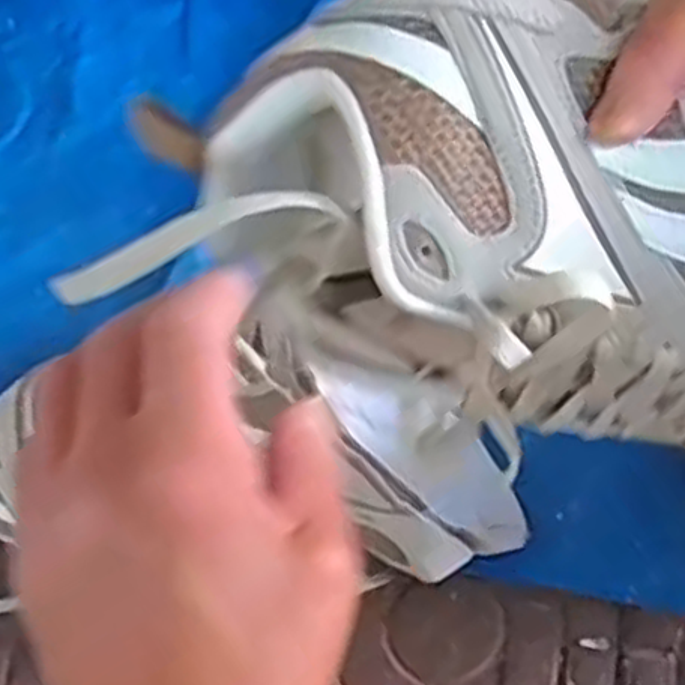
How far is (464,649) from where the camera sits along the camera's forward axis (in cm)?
68.7

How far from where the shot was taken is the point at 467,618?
69.3 cm

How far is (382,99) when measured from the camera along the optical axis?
0.911 feet

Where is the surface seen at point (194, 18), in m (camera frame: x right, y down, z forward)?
(-0.118, -0.267, 0.924)

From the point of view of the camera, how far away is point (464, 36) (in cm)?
28.1

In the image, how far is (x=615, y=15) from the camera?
285 mm

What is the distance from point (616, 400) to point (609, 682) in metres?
0.42

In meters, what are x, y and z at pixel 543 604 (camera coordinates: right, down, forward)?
(0.142, 0.186, 0.690)

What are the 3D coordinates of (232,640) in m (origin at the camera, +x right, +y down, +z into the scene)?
(-0.023, 0.062, 0.209)

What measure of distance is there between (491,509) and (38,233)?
0.42 meters

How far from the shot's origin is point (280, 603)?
0.709 ft

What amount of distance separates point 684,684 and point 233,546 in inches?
21.63

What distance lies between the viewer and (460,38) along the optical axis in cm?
28.1

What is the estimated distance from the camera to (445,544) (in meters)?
0.63

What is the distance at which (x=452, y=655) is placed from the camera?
2.253 ft
